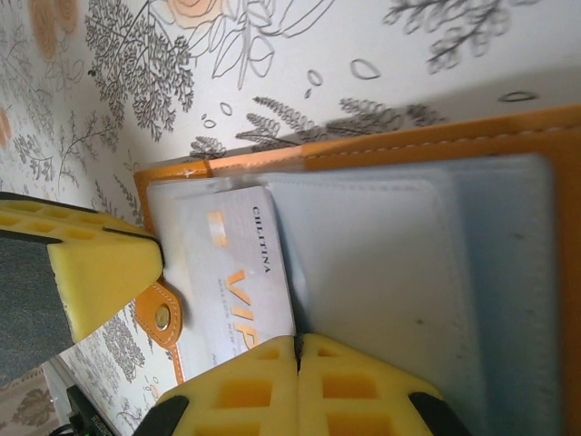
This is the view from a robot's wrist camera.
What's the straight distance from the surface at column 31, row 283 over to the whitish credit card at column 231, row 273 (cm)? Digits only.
6.3
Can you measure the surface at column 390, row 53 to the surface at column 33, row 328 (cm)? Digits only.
13.0
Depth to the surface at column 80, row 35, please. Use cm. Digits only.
16.4
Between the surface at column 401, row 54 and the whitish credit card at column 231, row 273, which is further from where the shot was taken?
whitish credit card at column 231, row 273
